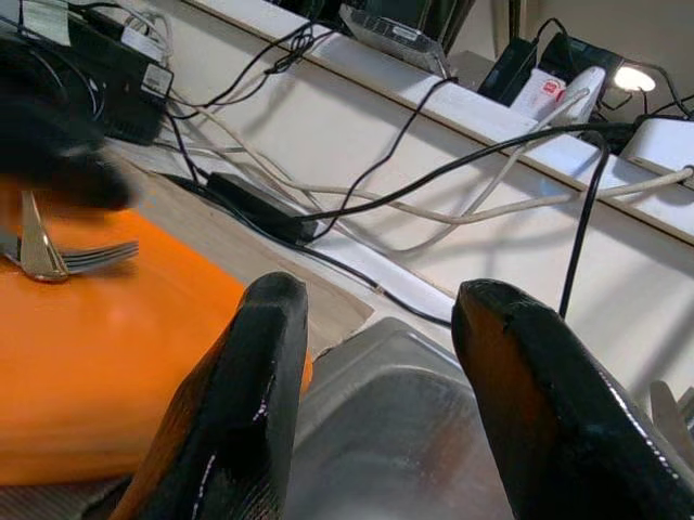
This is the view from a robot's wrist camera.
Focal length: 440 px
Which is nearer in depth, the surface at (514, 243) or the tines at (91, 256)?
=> the tines at (91, 256)
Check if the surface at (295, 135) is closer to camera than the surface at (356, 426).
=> no
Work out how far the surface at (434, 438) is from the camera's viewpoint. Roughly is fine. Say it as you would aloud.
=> three hundred eighty-one millimetres
